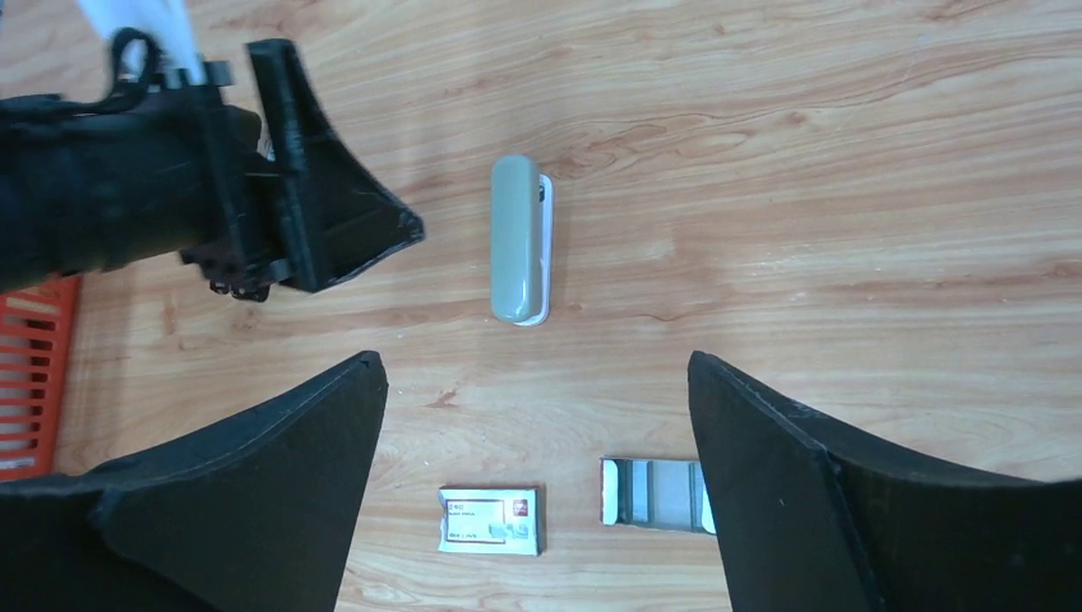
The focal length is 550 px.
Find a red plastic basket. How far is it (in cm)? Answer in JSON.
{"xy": [35, 309], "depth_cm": 48.0}
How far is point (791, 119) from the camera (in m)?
0.34
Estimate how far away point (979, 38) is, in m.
0.32
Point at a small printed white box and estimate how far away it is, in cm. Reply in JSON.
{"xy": [490, 525], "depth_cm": 34.3}
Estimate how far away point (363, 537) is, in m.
0.38
